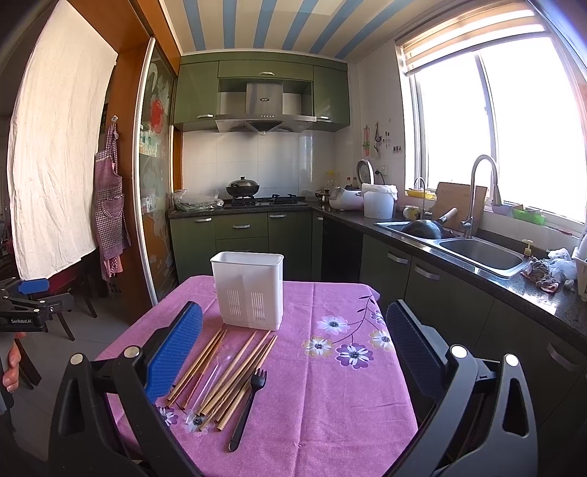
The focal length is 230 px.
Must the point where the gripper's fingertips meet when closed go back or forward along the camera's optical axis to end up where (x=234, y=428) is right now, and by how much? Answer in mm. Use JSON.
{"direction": "forward", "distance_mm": 96}

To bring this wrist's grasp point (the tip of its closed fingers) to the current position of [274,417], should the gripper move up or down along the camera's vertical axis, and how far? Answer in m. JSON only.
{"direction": "down", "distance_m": 0.214}

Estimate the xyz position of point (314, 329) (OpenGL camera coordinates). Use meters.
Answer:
(0.050, -0.189, -0.464)

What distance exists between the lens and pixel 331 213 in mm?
1594

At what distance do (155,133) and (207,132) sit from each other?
813 mm

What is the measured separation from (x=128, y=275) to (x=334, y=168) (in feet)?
7.56

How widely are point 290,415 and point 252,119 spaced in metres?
2.06

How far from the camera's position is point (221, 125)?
1.86m

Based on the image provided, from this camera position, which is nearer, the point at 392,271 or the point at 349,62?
the point at 392,271

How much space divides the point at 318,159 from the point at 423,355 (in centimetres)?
258.5

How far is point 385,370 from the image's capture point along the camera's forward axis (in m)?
0.33

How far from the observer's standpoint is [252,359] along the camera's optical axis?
373 mm

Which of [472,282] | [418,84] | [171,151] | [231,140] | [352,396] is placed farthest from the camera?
[231,140]

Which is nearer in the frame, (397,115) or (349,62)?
(397,115)

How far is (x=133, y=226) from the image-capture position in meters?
1.18

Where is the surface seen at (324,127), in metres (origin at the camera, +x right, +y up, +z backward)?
(0.361, 1.240, -2.214)

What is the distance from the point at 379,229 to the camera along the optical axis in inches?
41.53

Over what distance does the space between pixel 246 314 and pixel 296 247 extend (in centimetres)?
162.8

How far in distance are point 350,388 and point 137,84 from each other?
70.11 inches

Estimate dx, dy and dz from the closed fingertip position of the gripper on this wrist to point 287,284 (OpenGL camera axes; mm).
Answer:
(-15, -93, -550)

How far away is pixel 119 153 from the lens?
1.06m

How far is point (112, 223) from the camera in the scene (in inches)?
42.73

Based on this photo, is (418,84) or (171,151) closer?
(418,84)

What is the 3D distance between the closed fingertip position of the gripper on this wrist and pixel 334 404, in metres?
0.26

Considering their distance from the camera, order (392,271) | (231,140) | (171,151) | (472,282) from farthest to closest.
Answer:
(231,140), (171,151), (392,271), (472,282)

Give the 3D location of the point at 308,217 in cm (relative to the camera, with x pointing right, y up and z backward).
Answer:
(15.1, 21.9, -201.7)

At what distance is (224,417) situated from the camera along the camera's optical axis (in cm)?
24.0
